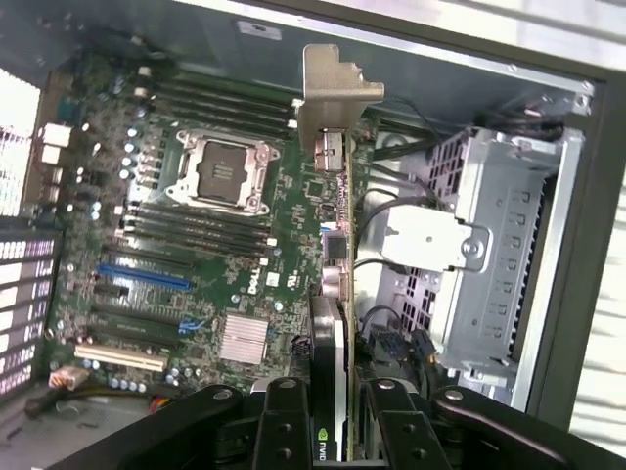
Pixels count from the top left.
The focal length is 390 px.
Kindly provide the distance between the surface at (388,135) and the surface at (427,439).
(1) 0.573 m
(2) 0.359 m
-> 2
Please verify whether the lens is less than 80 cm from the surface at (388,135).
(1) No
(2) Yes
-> 2
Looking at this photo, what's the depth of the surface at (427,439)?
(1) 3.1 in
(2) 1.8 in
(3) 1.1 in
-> 1
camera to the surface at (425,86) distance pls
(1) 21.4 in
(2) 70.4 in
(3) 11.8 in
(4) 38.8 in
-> 3
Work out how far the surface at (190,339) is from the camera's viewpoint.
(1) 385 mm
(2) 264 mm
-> 1
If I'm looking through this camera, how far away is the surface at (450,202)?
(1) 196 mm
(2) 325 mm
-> 2
